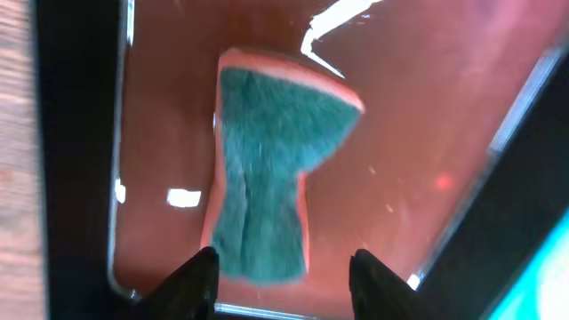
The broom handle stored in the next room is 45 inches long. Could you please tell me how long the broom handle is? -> 45 inches.
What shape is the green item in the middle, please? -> A bent, elongated strip.
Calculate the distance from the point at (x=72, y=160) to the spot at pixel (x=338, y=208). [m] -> 0.114
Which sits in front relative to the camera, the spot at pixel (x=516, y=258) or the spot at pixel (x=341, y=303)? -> spot at pixel (x=516, y=258)
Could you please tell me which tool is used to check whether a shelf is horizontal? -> A spirit level.
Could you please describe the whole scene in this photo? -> A blurry, close view looks down on a glossy reddish-brown surface with dark edging, where a bent dark green item with a pinkish-orange border is lying. Two dark gripper tips show at the bottom edge, and a bright cyan patch is visible at the lower right. Several shiny reflections appear across the surface.
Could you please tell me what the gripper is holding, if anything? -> It doesn't appear to be holding anything.
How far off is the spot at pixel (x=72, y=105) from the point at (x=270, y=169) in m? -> 0.069
